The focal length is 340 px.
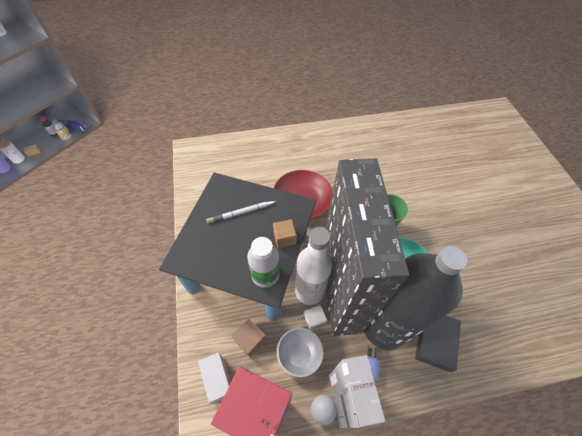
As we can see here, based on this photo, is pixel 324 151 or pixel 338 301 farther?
pixel 324 151

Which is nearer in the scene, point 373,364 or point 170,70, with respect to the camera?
point 373,364

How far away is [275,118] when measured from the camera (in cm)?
222.4

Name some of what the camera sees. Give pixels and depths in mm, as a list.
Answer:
- cube (249, 338): 597 mm
- box (361, 248): 414 mm
- bottle (420, 298): 429 mm

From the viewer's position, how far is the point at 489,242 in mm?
755

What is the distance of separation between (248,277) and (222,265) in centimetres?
5.1

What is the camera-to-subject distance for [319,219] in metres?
0.78

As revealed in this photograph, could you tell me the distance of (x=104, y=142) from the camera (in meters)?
2.08

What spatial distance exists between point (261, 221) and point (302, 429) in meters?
0.36

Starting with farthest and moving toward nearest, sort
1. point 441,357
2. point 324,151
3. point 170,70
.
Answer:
point 170,70
point 324,151
point 441,357

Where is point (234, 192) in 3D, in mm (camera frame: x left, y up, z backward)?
(110, 50, -657)

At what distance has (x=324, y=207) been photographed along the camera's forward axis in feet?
2.54

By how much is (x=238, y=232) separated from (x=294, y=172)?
0.27 metres

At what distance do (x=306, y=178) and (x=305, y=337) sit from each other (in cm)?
37.5

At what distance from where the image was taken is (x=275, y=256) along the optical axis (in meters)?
0.50

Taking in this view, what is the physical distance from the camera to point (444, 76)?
8.150ft

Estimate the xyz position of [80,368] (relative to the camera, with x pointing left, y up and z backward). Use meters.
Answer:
(0.879, -0.627, -1.411)

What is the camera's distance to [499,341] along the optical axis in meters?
0.64
